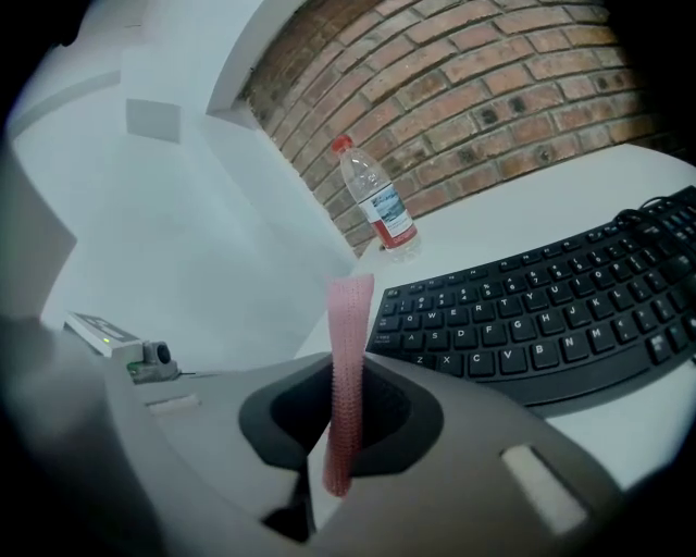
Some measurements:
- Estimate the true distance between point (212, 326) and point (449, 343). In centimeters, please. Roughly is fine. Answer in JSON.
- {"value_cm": 46}
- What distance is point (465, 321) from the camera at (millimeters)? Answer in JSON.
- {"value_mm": 103}
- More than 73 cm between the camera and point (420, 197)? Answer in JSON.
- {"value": false}
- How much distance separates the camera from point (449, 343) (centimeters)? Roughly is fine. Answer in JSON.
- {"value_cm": 10}
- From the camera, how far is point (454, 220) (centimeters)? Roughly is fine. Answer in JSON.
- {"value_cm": 29}
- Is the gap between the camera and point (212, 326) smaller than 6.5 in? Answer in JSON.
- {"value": false}
